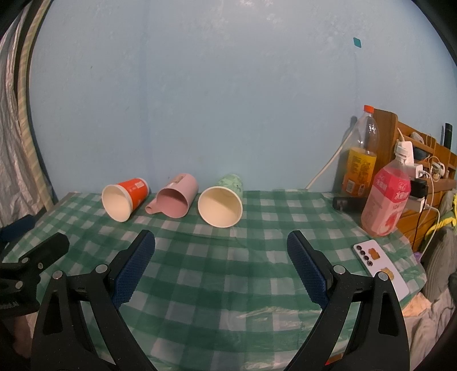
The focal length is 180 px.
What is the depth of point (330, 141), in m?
0.401
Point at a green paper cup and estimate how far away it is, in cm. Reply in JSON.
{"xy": [219, 204], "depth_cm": 36.1}
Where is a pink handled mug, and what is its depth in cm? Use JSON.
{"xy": [173, 200], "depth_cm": 41.0}
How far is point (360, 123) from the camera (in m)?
0.365
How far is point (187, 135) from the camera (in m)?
0.405
